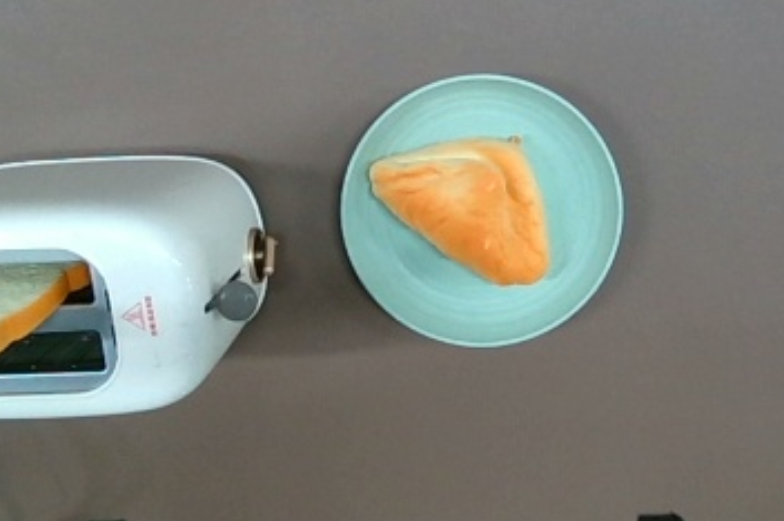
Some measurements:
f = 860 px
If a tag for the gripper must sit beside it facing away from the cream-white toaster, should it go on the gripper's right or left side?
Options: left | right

right

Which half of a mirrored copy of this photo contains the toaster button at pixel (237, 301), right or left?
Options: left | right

right

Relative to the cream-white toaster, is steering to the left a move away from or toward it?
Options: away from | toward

toward

